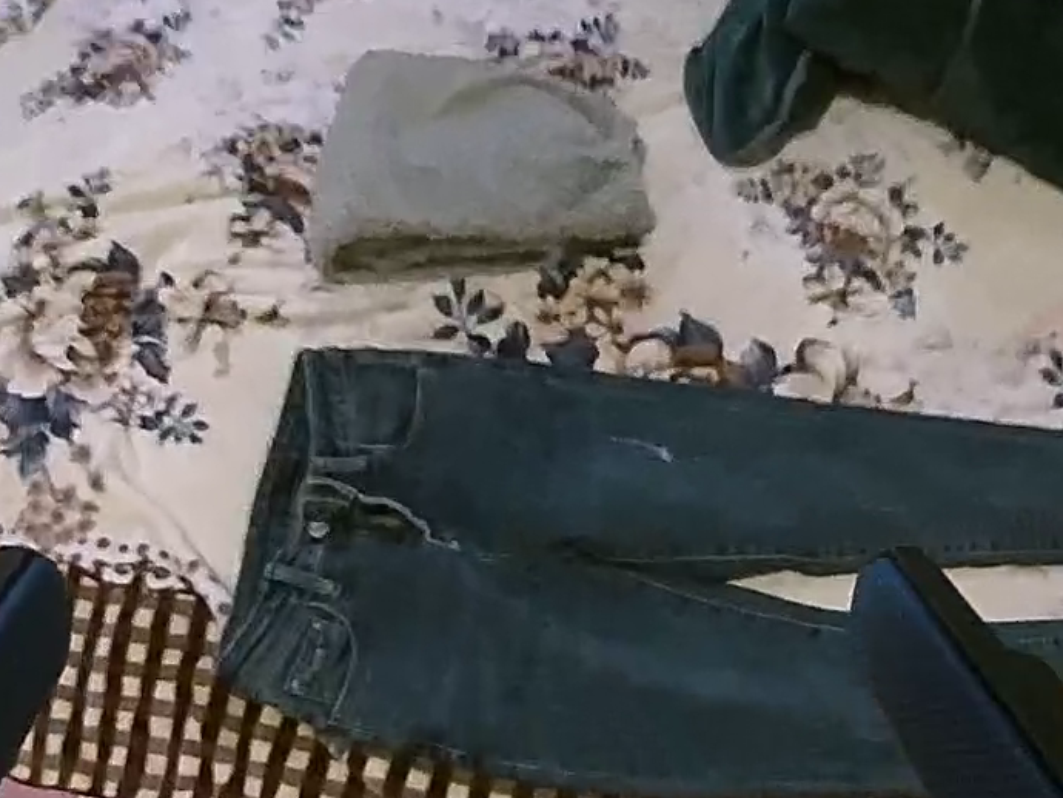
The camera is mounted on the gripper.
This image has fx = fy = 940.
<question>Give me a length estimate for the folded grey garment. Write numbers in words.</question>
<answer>thirty centimetres</answer>
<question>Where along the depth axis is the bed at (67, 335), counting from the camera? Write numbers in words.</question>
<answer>eighty-four centimetres</answer>
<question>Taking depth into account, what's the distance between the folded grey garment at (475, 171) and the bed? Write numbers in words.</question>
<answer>forty-one centimetres</answer>
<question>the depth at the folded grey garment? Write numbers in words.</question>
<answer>eighty-two centimetres</answer>
